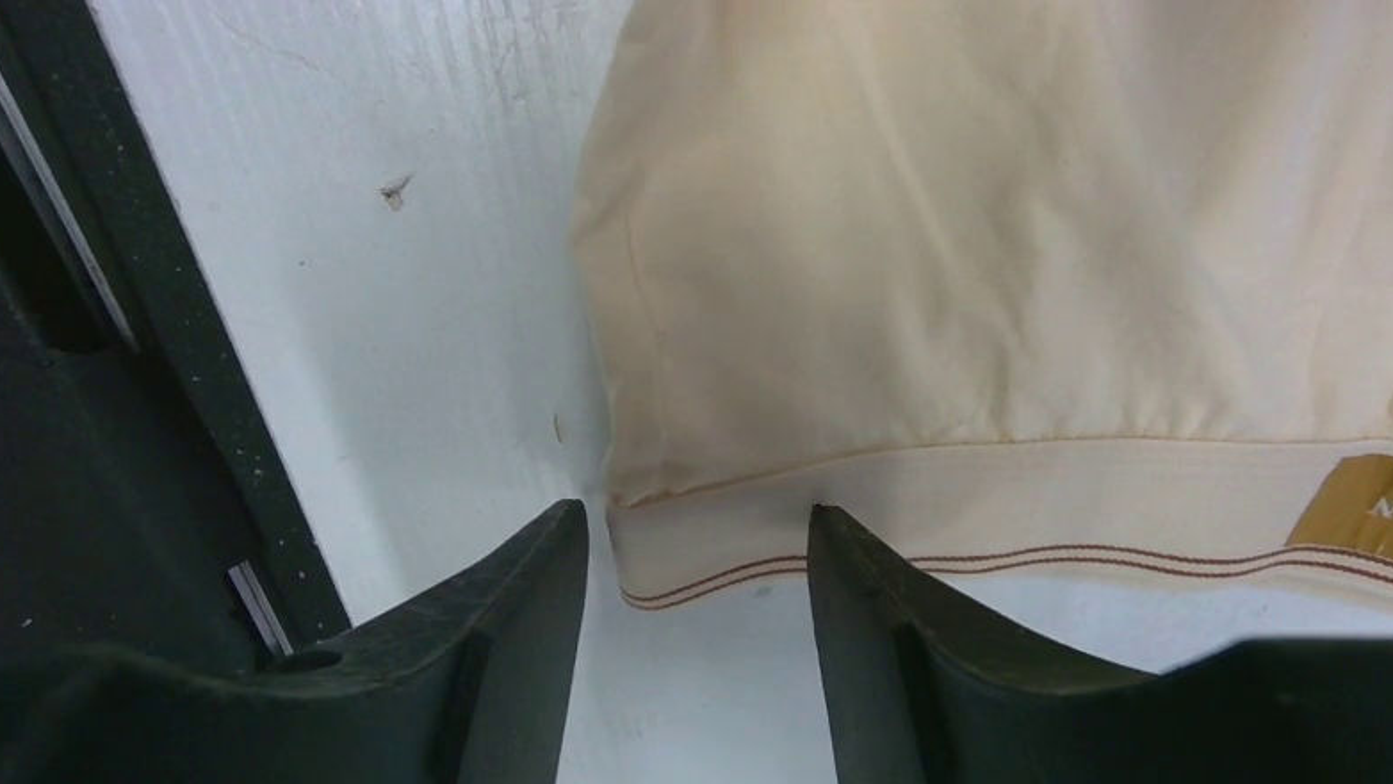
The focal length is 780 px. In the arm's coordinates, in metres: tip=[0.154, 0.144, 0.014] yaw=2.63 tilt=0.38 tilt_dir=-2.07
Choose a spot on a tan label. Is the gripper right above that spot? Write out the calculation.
Tan label: at (1390, 508)
Going straight down, the gripper lands at: (695, 508)
Gap right in the image ≈ 0.140 m
Gap up in the image ≈ 0.000 m
Image right, in the arm's axes = (cos(yaw), sin(yaw)) = (cos(2.63), sin(2.63)) = (-0.872, 0.490)
Image up, in the arm's axes = (-sin(yaw), cos(yaw)) = (-0.490, -0.872)
Move = gap right × image right + gap up × image up = 0.140 × (-0.872, 0.490) + 0.000 × (-0.490, -0.872) = (-0.122, 0.069) m
Goal = tip + move = (0.154, 0.144) + (-0.122, 0.069) = (0.032, 0.213) m
Length of the move = √((-0.122)² + 0.069²) = 0.140 m
Lined up (within 0.02 m)? 0.140 ≥ 0.02, so no
